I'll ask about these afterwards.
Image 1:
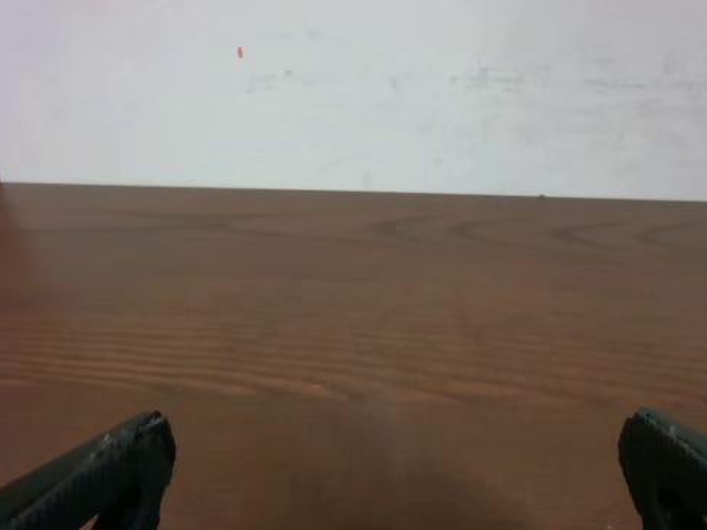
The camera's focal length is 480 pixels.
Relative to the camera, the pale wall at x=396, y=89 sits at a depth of 55 cm.
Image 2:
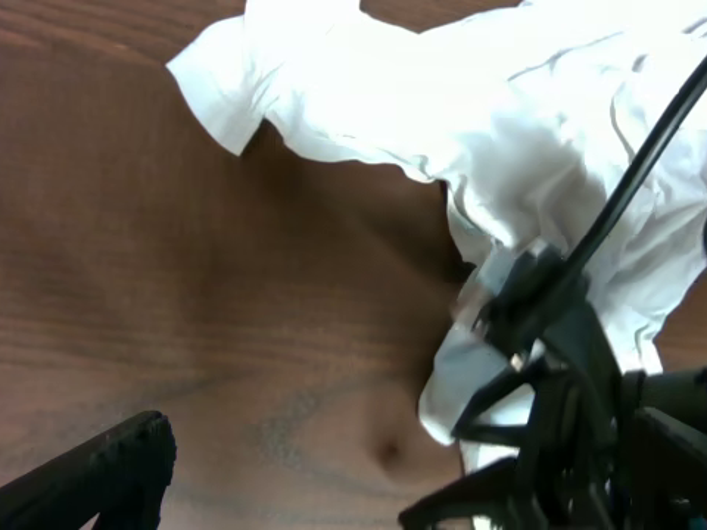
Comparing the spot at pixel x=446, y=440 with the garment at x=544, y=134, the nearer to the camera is the spot at pixel x=446, y=440.
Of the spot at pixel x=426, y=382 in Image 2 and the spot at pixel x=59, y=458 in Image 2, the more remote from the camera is the spot at pixel x=426, y=382 in Image 2.
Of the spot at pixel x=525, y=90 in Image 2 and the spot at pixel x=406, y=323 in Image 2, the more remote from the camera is the spot at pixel x=525, y=90 in Image 2.
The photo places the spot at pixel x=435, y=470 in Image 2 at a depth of 27 cm.
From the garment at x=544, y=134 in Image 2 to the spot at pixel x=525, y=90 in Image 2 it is 4 cm.
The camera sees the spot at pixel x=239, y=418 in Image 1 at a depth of 31 cm.
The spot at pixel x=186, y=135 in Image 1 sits 61 cm from the camera.
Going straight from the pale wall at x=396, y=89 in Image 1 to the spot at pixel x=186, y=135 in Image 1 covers 27 cm.
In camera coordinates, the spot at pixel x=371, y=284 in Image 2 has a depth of 29 cm.
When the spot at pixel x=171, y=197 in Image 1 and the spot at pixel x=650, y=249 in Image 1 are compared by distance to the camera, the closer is the spot at pixel x=650, y=249 in Image 1.
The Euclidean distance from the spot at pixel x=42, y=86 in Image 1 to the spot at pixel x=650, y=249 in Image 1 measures 72 cm.
